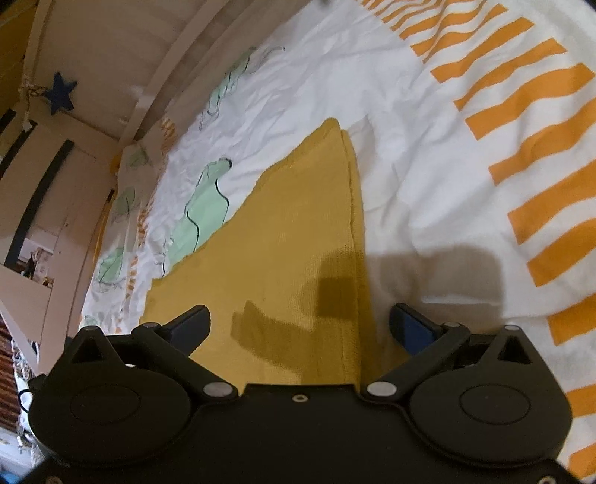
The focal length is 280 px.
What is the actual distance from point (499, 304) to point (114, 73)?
1416mm

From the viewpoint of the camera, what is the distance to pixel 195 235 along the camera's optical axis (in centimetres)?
38.5

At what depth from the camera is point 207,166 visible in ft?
1.539

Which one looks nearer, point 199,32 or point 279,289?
point 279,289

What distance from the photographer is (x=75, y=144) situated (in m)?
0.980

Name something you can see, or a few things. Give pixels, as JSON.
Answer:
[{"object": "blue star", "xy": [62, 97]}]

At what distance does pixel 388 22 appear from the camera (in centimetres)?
20.5

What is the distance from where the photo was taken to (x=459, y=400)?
48 millimetres

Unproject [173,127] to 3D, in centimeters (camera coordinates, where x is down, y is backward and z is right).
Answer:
(-45.5, -92.3, -48.9)

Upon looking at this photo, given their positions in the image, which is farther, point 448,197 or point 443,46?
point 443,46

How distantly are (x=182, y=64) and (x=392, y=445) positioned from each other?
1236 millimetres

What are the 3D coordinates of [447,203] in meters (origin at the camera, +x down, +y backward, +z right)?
(-0.021, -0.122, 0.073)

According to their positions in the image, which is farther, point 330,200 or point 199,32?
point 199,32

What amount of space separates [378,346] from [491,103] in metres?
0.144

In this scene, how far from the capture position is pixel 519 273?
86 mm

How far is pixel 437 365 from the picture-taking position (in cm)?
6.5

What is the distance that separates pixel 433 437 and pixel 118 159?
4.756ft

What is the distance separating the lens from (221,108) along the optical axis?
1.824ft
